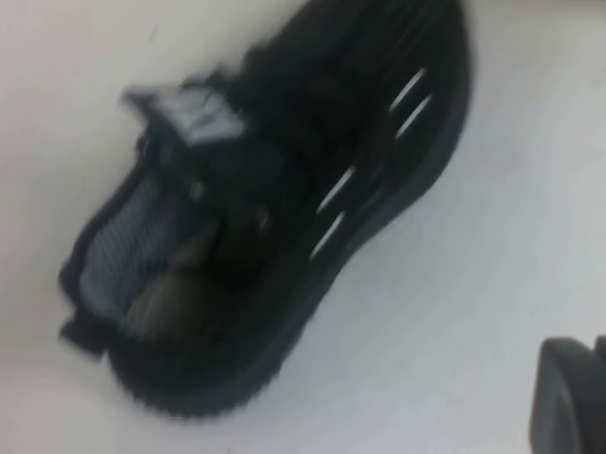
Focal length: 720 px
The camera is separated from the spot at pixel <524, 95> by 36.8 cm.
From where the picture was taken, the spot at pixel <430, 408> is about 32.9 cm away.
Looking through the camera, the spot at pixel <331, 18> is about 36.4 cm away.
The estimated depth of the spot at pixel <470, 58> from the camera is 37.0 cm.
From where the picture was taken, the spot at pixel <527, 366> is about 32.4 cm away.
